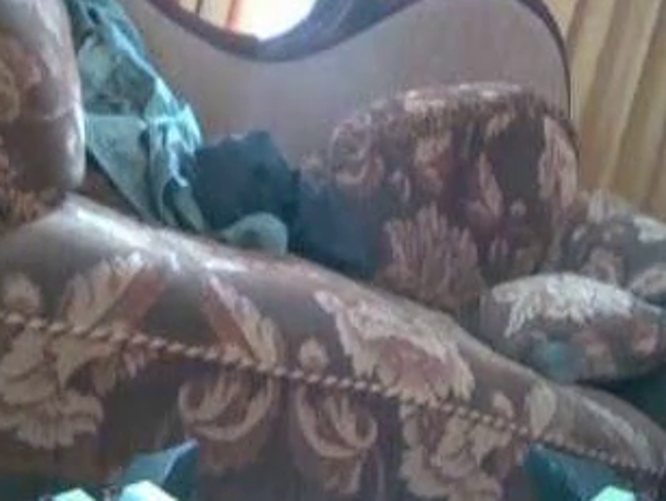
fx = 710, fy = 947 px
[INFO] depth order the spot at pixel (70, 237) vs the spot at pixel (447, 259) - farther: the spot at pixel (447, 259)
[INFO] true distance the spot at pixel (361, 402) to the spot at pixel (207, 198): 54.7 centimeters
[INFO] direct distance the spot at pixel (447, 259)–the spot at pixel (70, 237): 100.0 centimeters
